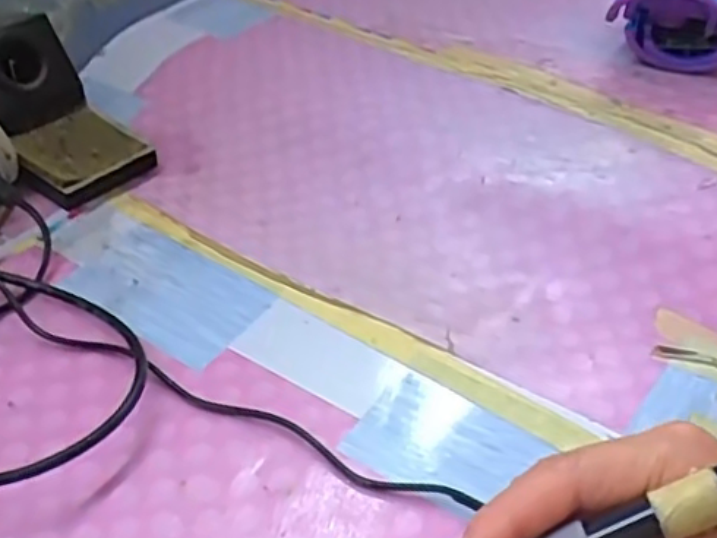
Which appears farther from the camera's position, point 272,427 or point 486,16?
point 486,16

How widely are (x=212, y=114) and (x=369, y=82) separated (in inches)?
4.34

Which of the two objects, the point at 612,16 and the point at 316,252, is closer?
the point at 316,252

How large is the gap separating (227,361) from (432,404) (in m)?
0.10

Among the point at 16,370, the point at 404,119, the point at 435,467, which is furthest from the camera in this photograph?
the point at 404,119

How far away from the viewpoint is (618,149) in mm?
508

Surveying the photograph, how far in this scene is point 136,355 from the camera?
1.352 feet

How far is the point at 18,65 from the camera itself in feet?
1.73

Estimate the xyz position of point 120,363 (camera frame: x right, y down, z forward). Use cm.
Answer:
(-11.7, 4.7, 41.5)

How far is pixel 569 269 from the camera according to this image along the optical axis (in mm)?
460

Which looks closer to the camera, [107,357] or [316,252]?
[107,357]

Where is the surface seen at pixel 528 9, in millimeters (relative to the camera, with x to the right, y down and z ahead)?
(132, -201, 650)

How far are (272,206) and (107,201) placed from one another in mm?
103

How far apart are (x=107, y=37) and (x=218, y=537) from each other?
1.452ft

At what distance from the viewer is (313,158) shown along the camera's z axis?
1.758ft

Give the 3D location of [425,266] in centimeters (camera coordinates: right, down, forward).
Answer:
(3.7, -0.1, 46.8)

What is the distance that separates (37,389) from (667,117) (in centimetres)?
40.7

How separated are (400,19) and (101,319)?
351mm

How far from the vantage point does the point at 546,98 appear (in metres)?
0.56

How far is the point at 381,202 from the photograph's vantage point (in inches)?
20.12

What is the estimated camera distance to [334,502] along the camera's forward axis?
1.168 feet

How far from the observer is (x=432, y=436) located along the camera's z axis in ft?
1.24

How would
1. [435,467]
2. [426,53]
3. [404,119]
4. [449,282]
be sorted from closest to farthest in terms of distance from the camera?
[435,467]
[449,282]
[404,119]
[426,53]
